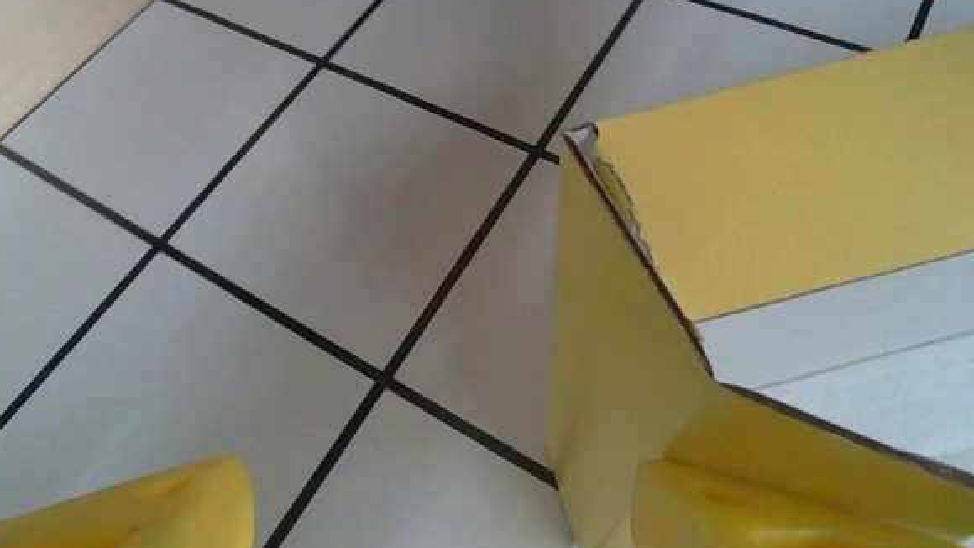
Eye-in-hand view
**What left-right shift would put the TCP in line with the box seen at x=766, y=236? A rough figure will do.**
Right 0.04 m

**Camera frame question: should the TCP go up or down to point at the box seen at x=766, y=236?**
Up

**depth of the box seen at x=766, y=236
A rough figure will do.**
About 0.07 m

